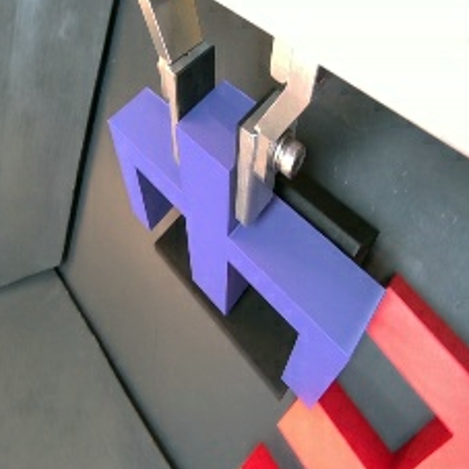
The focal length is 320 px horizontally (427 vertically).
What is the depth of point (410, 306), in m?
0.155
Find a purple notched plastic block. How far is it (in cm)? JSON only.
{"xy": [325, 296], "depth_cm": 13.6}
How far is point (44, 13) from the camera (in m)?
0.293
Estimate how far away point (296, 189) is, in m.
0.165
